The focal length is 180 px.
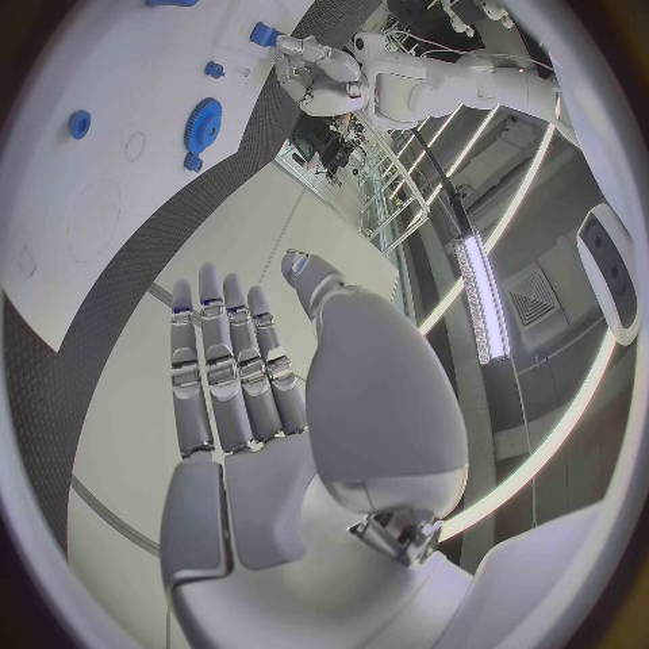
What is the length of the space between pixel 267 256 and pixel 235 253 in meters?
0.231

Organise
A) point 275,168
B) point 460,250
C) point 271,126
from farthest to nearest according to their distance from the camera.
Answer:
point 275,168, point 460,250, point 271,126

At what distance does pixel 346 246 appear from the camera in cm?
147.8

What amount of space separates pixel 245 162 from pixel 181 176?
0.911 ft

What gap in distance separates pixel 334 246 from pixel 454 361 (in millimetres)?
1929

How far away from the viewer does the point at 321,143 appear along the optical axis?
5.341ft

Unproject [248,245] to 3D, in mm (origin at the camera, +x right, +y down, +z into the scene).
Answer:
(-515, -465, 1236)

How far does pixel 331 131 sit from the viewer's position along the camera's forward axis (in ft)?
4.974

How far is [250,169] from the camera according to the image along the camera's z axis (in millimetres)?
474

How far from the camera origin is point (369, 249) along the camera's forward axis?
1.530 metres

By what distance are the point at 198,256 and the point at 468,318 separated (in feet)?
9.613

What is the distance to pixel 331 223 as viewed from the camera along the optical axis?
1410mm

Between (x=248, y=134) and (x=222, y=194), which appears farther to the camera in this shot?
(x=222, y=194)

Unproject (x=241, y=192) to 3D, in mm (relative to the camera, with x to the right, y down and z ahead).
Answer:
(-570, -781, 1151)

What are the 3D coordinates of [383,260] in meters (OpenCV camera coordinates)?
(0.582, -0.466, 1.556)

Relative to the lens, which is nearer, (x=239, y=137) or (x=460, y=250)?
(x=239, y=137)

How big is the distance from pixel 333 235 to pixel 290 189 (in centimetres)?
45.7

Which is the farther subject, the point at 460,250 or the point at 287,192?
the point at 287,192

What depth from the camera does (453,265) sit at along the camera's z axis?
7.214 feet

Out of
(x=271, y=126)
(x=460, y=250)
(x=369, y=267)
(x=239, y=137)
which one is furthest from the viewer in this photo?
(x=369, y=267)

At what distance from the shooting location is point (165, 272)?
3.294 feet

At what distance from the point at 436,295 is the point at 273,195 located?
2.397m

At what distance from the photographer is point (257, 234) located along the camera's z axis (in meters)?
1.252
